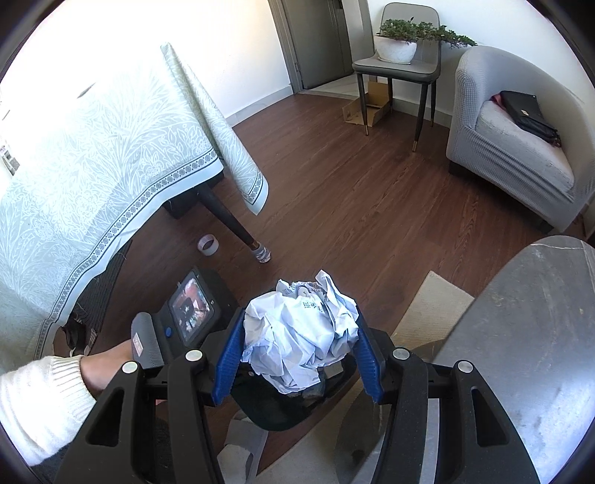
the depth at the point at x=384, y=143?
1067 millimetres.

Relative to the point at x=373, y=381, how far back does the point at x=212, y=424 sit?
447 millimetres.

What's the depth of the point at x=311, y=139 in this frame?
1208 millimetres.

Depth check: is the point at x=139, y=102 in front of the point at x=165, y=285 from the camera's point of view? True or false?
True.

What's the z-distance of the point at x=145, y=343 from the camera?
169 millimetres.

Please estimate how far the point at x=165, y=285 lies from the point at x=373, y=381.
974 millimetres.

